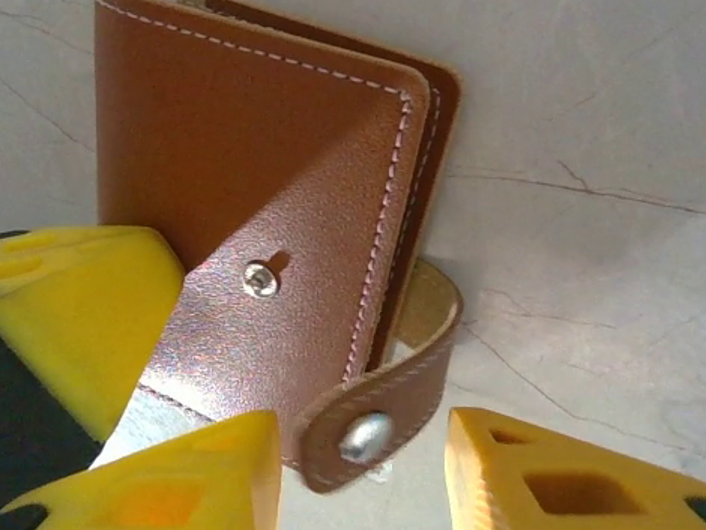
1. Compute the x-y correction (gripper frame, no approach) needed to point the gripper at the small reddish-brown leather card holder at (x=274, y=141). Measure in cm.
left 1.6 centimetres, up 3.7 centimetres
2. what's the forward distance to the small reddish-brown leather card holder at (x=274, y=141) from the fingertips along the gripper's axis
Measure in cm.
about 3.6 centimetres
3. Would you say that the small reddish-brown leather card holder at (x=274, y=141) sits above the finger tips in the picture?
yes
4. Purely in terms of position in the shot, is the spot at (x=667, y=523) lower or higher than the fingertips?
lower
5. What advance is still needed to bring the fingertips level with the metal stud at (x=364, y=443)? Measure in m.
about 0.007 metres
